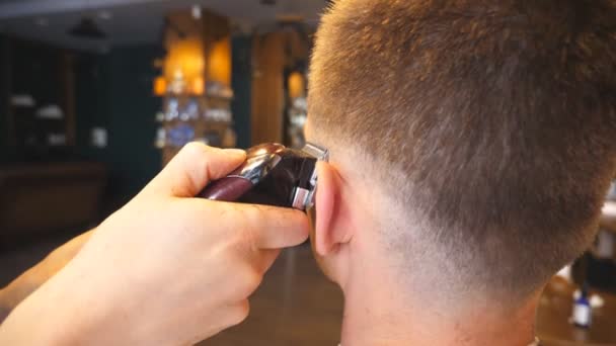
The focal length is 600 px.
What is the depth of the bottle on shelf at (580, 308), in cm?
74.3
